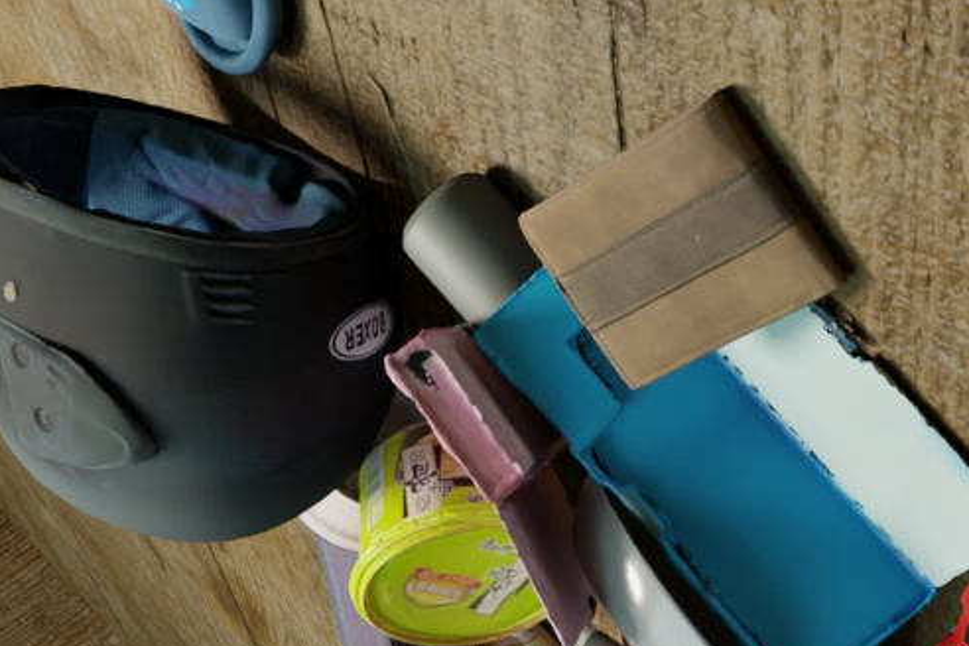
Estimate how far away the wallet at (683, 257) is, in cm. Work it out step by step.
Edge pixels: (577, 315), (790, 181)
Real size ≈ 11.0 cm
Size in the image = √((790 − 577)² + (315 − 181)²) = 252 px
Focal length ≈ 1810 px
Depth = focal length × real size / size in the image = 1810 × 11.0 / 252 = 79.0 cm
